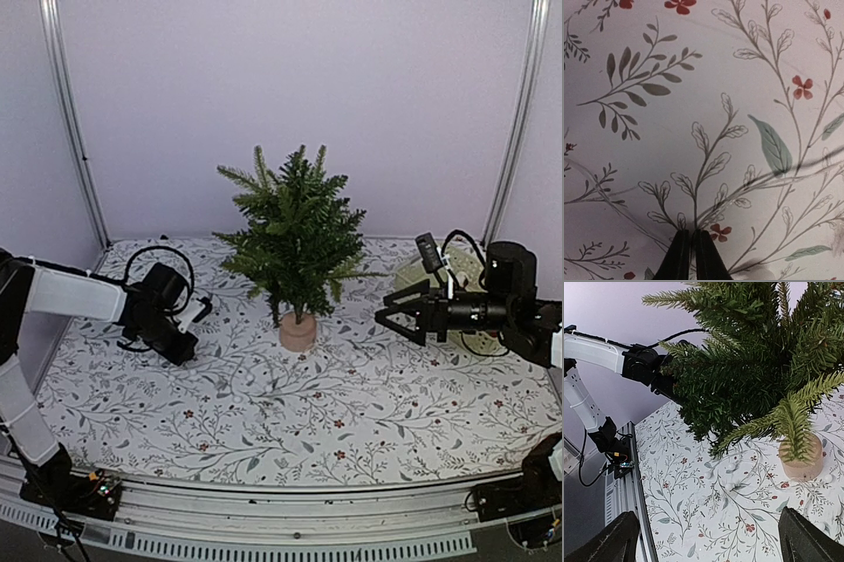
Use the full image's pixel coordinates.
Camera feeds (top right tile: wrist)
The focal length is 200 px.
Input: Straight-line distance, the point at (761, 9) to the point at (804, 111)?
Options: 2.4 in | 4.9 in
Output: 2.4 in
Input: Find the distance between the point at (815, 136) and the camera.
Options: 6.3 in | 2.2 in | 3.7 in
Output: 3.7 in
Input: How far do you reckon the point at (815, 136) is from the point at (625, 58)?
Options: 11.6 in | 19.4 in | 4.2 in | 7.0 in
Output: 4.2 in
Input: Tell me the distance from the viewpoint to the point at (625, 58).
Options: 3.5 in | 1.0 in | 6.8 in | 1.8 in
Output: 3.5 in
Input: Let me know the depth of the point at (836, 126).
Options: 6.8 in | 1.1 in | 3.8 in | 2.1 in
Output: 3.8 in
